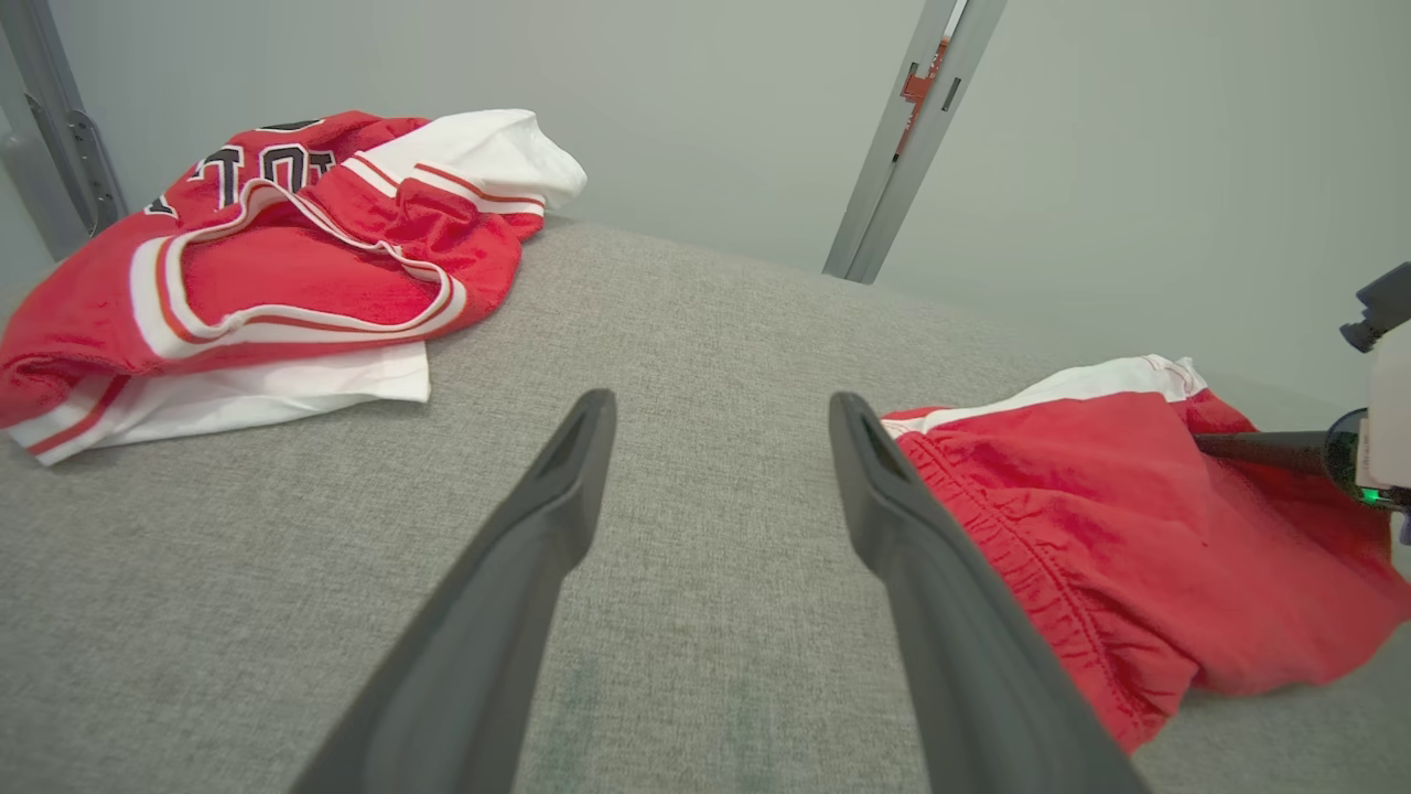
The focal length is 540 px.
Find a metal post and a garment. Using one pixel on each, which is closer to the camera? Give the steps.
Metal post: at (916, 132), depth ~ 62.3 cm
Garment: at (1102, 530), depth ~ 17.3 cm
Comparison: 17.3 < 62.3
Closer to the camera: garment
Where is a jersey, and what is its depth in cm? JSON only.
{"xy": [275, 266], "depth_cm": 22.3}
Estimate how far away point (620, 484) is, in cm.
20.2
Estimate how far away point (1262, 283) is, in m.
0.71
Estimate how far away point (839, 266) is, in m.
0.72
